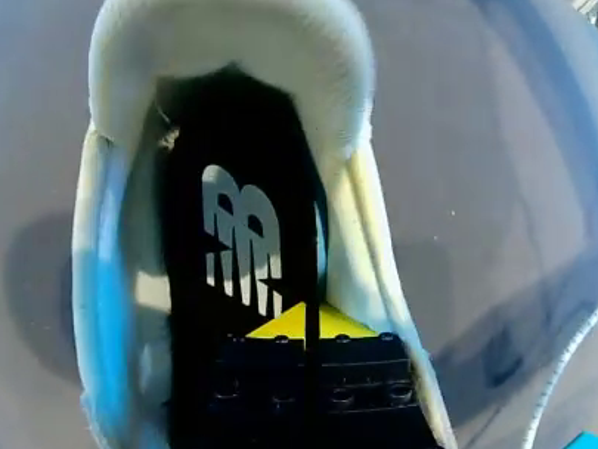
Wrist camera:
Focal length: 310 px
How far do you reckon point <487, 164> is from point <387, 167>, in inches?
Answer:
3.1 inches
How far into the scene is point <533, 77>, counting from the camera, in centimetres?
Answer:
18.7 centimetres
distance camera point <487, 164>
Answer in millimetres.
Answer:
177 millimetres
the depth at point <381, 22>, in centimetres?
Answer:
15.9 centimetres
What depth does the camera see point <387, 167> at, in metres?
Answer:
0.163 metres
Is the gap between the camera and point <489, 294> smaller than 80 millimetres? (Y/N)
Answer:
N
